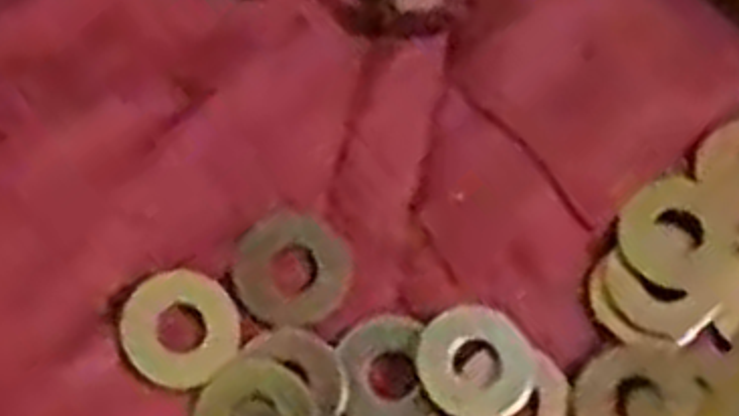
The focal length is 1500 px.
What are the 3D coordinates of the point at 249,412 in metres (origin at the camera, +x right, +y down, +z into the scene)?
(-0.024, 0.042, 0.305)

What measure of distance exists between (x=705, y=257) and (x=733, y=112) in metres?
0.035

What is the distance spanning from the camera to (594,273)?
32.3 centimetres

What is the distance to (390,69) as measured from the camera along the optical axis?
32.7 cm

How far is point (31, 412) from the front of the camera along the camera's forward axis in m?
0.301

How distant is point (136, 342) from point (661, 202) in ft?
0.378

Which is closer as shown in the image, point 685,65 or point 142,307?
point 142,307

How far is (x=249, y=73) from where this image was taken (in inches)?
12.51

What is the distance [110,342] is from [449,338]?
7.0 cm

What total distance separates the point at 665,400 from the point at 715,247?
0.118 ft

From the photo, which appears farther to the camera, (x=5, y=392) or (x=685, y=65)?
(x=685, y=65)

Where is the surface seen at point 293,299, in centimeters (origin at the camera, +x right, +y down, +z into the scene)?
(-1.6, 1.9, 31.2)

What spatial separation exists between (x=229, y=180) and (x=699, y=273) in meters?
0.101

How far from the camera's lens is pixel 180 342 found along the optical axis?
1.005 feet

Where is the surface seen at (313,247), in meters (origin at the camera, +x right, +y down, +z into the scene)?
(-0.012, 0.008, 0.315)

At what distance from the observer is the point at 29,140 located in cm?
31.2

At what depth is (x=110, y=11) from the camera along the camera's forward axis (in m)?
0.316

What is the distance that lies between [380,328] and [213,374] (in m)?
0.036

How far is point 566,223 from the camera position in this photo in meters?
0.324

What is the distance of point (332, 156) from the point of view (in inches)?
12.60
